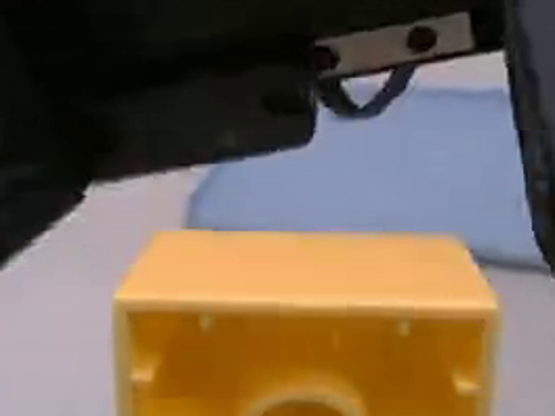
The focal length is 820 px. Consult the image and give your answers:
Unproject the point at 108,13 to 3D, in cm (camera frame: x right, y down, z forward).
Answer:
(-3.2, -3.7, 15.6)

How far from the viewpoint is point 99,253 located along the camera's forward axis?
623mm

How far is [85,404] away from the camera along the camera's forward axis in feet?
1.59

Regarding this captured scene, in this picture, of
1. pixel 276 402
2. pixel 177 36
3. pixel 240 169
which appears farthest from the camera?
pixel 240 169

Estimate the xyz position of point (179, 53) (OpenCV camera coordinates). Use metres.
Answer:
(-0.019, -0.030, 0.160)

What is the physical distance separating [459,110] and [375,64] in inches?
25.43

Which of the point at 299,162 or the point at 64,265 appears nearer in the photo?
the point at 64,265

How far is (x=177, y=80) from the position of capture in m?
0.16

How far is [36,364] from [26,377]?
0.01 m

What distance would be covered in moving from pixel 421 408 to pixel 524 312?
1.580 feet

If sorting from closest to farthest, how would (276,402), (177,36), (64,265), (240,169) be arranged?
(276,402) → (177,36) → (64,265) → (240,169)

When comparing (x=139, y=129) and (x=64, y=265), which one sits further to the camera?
(x=64, y=265)

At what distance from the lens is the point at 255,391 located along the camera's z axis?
2.76 inches

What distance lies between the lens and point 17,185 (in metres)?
0.15

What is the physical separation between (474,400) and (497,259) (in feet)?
1.72

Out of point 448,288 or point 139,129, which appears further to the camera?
point 139,129

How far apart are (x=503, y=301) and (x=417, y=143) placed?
0.23 metres

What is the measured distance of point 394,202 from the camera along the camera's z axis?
2.122 feet

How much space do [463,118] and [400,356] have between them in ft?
2.36

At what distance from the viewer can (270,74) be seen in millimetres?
157

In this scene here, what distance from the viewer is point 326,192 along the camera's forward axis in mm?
669

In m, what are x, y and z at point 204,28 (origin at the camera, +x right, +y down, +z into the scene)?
(-0.014, -0.034, 0.157)

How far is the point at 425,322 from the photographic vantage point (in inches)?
2.67
